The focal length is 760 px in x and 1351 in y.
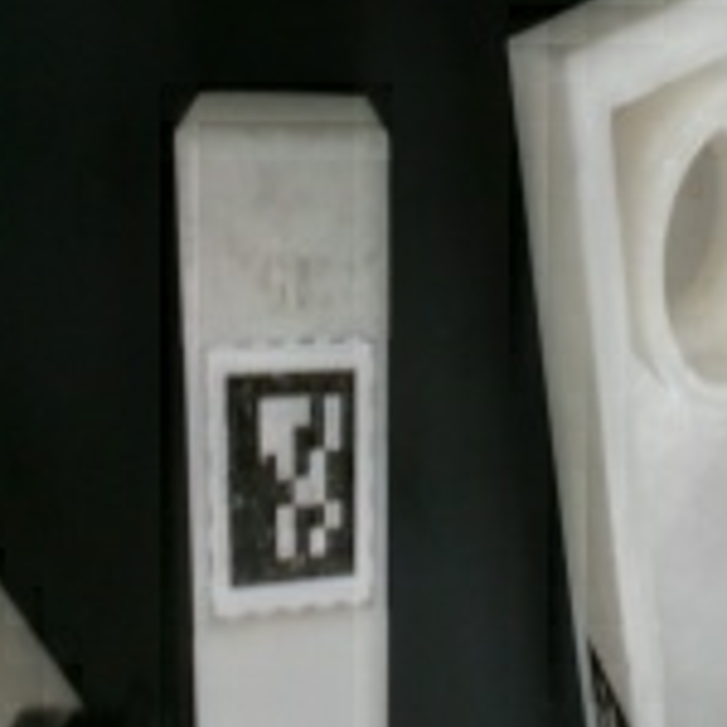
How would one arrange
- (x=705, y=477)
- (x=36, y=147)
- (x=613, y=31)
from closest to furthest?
(x=613, y=31) < (x=36, y=147) < (x=705, y=477)

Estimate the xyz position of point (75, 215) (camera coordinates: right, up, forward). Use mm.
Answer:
(-50, 14, 138)

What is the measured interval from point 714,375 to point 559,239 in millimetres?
30

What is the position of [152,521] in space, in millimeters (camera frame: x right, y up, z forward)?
(-39, -17, 148)

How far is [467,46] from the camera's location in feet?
0.459

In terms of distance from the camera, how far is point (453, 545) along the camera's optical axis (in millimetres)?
155

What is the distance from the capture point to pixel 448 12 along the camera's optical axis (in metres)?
0.139

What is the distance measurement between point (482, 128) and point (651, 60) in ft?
0.122

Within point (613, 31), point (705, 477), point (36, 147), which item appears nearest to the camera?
point (613, 31)

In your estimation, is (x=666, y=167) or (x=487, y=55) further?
(x=487, y=55)

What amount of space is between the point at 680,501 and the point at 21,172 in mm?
131

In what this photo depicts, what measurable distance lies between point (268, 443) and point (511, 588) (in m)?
0.063

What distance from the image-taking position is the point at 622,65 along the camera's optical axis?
0.112m

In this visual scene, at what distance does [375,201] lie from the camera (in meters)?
0.113

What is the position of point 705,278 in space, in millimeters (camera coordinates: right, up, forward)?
(67, 9, 144)

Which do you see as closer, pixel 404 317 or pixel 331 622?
pixel 331 622

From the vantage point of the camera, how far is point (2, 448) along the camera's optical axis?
0.471ft

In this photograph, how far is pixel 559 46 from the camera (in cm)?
12.2

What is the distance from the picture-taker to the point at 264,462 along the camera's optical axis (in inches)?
4.65

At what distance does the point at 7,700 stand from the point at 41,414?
0.091ft

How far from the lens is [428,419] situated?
0.150m

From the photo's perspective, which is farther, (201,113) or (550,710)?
(550,710)

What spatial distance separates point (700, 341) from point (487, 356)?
1.58 inches
